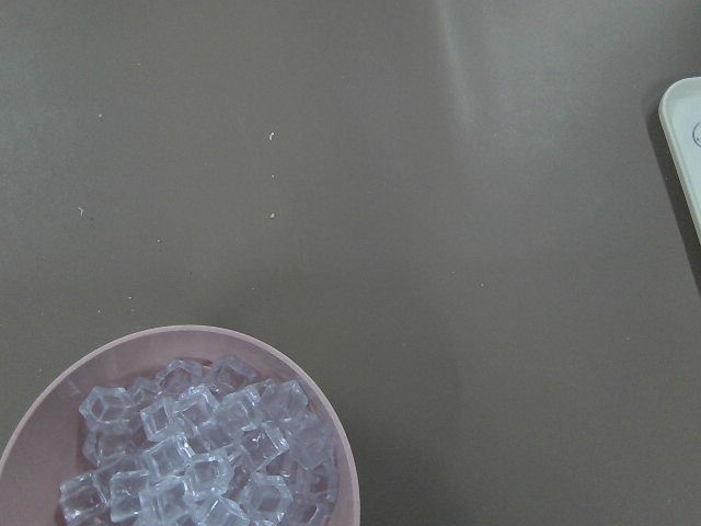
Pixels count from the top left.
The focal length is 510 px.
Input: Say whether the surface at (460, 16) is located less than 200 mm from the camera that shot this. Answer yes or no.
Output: No.
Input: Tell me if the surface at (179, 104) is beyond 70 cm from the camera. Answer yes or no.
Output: No.
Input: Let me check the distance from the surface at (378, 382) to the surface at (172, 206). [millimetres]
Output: approx 216 mm
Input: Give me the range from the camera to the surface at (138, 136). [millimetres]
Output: About 428 mm.
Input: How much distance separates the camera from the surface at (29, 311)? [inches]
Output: 15.3 in.
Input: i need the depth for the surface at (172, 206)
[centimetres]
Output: Looks like 41.3 cm.
